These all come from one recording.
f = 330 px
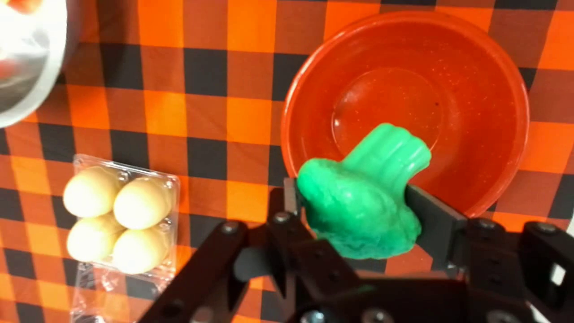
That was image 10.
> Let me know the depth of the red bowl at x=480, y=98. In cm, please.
23.5 cm, roughly.
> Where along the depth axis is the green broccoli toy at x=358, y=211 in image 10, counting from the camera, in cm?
It's roughly 13.1 cm from the lens.
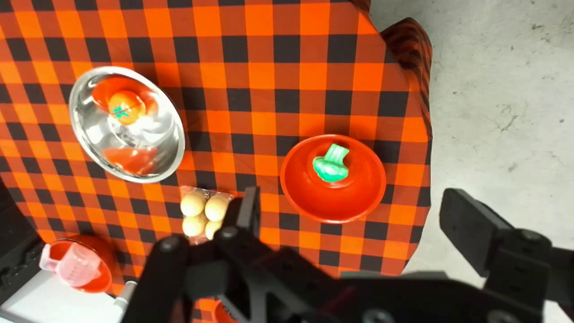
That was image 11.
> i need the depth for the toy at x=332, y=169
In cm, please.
51.2 cm from the camera.
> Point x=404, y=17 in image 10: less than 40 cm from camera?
yes
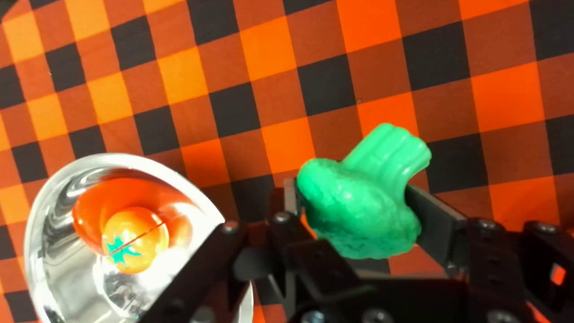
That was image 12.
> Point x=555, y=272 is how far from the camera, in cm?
Maybe 10.2 cm.
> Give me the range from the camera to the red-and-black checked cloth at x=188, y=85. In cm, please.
I'd estimate 28.9 cm.
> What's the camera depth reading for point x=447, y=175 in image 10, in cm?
The depth is 26.2 cm.
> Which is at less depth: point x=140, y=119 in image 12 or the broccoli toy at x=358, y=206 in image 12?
Looks like the broccoli toy at x=358, y=206 in image 12.
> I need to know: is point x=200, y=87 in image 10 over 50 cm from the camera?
no
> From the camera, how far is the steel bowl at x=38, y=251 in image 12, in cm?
Roughly 27.2 cm.
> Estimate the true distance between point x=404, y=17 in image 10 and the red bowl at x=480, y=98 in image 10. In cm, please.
Approximately 8.4 cm.
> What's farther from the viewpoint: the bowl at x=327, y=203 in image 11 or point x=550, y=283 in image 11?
The bowl at x=327, y=203 in image 11 is farther.
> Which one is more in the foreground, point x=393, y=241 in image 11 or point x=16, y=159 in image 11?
Point x=393, y=241 in image 11, by the look of it.
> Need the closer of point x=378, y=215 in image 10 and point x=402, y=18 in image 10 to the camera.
Point x=378, y=215 in image 10.
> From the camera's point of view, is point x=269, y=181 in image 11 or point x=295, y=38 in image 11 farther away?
My answer is point x=269, y=181 in image 11.
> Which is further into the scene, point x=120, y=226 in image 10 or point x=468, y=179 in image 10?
The farther one is point x=120, y=226 in image 10.
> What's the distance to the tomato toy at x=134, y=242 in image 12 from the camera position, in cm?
Its depth is about 28.2 cm.
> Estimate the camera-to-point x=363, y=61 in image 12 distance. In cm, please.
25.0 cm.
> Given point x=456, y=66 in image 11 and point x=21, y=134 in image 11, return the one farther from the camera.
Point x=456, y=66 in image 11 is the farther one.
